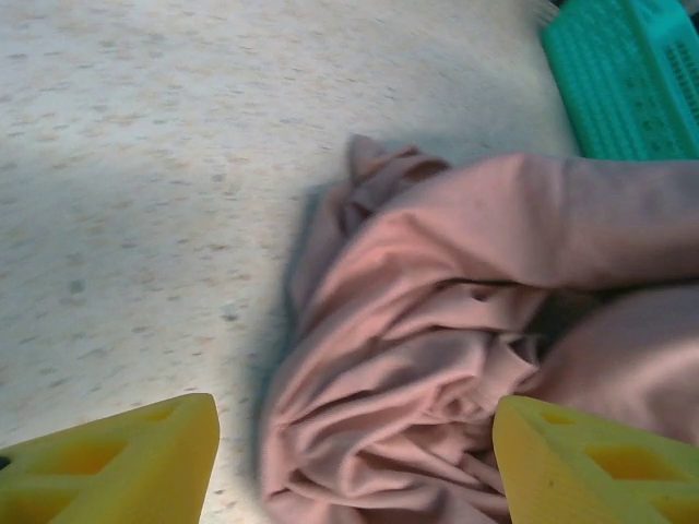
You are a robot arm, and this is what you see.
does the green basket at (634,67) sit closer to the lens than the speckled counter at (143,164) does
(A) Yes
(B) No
B
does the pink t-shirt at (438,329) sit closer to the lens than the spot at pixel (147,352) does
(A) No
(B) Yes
A
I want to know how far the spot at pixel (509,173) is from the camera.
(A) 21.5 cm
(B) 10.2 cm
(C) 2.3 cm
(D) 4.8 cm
A
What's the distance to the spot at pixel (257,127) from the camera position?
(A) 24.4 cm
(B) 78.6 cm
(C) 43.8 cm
A
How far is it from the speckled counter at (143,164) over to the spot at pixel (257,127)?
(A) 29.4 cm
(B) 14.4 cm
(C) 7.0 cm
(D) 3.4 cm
C
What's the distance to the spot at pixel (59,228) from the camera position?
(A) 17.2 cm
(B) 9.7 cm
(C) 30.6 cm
A
